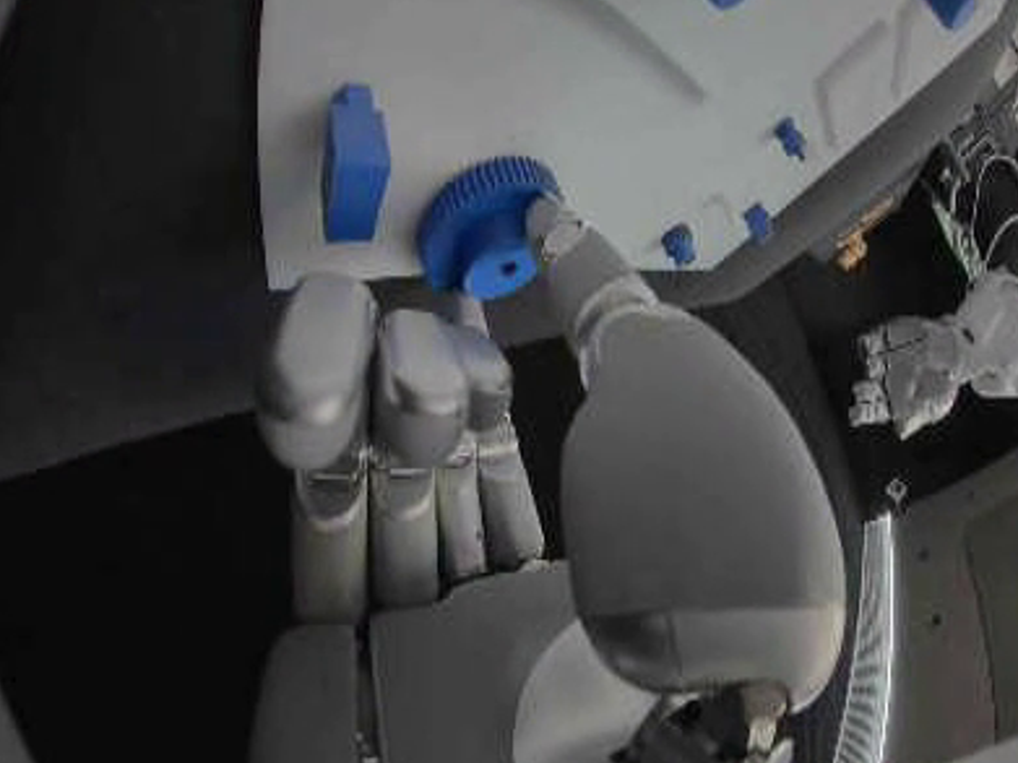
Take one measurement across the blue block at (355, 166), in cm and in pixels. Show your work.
Physical size ~ 3.2 cm
Opposite edges: (355, 84), (355, 243)
Apparent size = 243 - 84 = 159 px
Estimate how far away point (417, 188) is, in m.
0.108
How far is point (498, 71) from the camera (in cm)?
8.4
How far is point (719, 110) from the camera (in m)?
0.131
